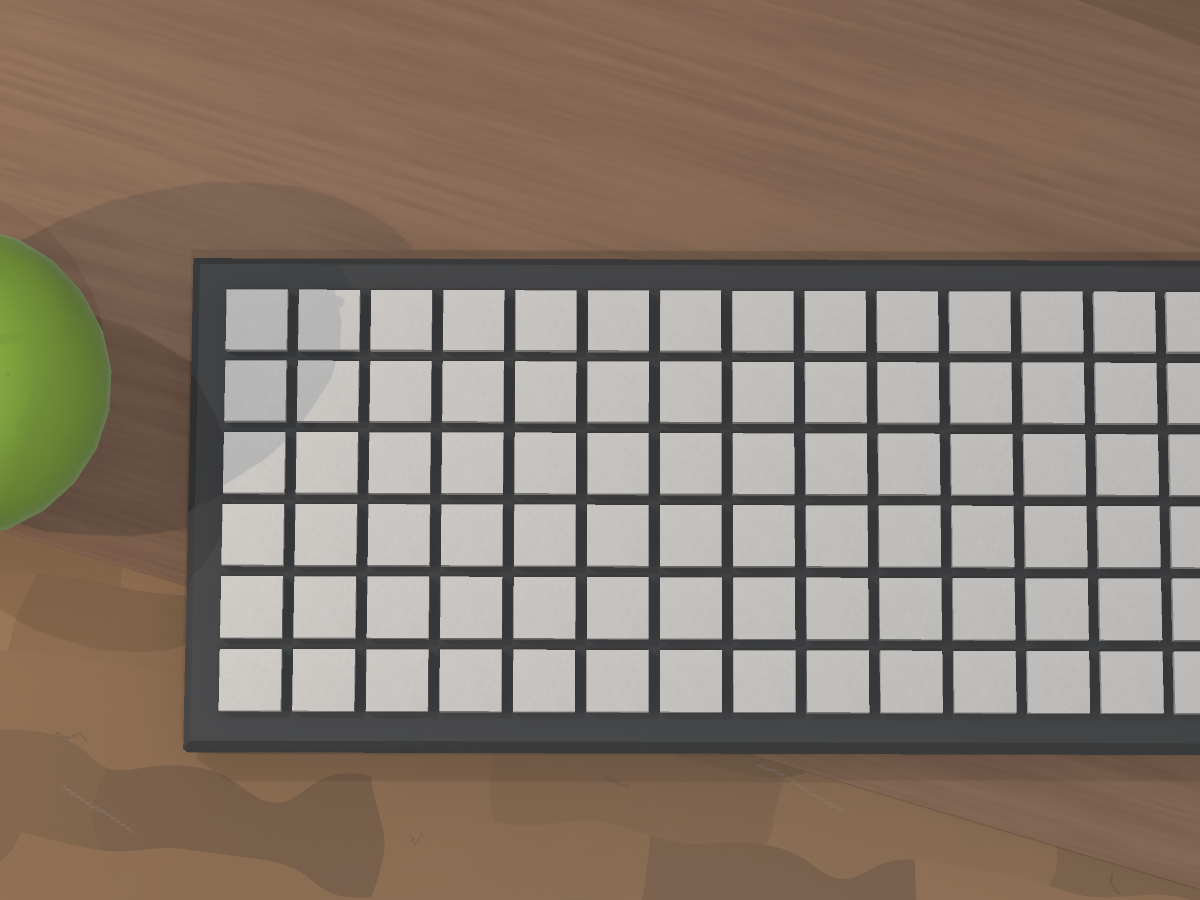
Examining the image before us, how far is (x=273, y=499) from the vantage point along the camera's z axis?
100.6 cm

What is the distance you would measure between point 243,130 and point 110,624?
0.452ft

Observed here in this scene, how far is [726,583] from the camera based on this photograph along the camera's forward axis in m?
1.002

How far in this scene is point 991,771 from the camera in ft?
3.306

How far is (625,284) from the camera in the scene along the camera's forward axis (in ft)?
3.330

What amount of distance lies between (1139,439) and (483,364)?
173 millimetres

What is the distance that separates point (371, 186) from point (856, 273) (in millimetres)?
133

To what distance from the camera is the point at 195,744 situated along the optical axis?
3.268 ft

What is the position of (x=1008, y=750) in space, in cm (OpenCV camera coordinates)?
(10.6, 7.8, 99.6)

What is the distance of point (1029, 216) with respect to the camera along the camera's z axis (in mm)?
1032

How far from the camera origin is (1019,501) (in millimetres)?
1005

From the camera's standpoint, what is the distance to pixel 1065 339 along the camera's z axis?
39.74 inches

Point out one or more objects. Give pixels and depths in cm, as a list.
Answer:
- keyboard [694,506]: 100.2 cm

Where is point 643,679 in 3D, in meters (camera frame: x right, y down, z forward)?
(0.011, 0.059, 0.995)
